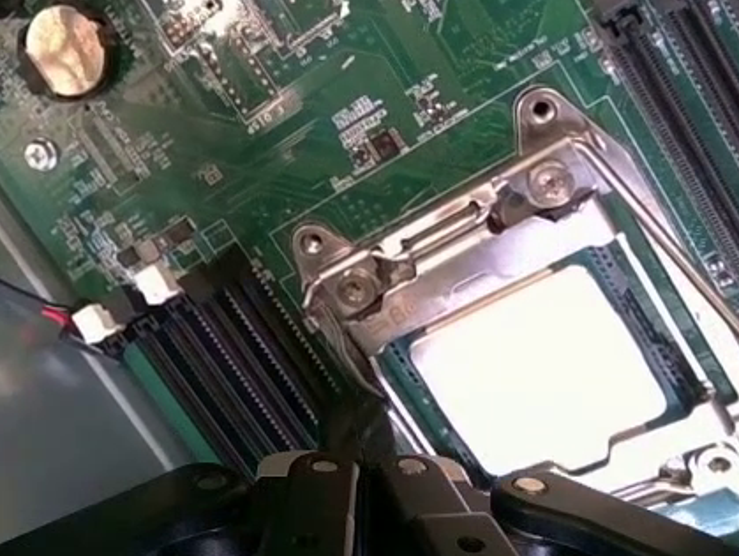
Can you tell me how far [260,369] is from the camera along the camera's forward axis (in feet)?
0.550

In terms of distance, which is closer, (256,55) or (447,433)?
(256,55)

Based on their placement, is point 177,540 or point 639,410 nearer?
point 177,540

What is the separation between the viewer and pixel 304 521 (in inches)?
3.73

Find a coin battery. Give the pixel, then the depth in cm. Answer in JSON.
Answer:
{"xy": [69, 52], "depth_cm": 14.5}

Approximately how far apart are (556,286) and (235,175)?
0.073 m

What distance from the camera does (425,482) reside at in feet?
0.368

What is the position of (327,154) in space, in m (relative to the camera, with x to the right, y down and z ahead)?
(-0.009, -0.027, 0.150)

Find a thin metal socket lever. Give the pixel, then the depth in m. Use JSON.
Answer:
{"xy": [341, 355], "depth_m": 0.163}

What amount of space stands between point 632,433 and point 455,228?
0.190 feet

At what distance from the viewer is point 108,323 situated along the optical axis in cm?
15.4

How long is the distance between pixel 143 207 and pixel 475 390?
0.286 ft

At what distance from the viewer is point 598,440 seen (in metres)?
0.156

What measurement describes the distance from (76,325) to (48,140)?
45 mm

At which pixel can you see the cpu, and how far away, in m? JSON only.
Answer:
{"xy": [537, 368], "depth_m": 0.152}

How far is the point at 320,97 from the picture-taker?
0.476ft

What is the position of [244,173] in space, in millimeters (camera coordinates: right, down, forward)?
(-28, -24, 154)

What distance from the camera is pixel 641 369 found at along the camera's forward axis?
14.9 centimetres

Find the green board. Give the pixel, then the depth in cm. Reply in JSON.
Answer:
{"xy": [318, 29], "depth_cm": 14.0}

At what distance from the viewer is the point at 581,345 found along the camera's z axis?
14.8 centimetres

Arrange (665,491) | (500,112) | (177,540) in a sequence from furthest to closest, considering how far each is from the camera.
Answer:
1. (665,491)
2. (500,112)
3. (177,540)
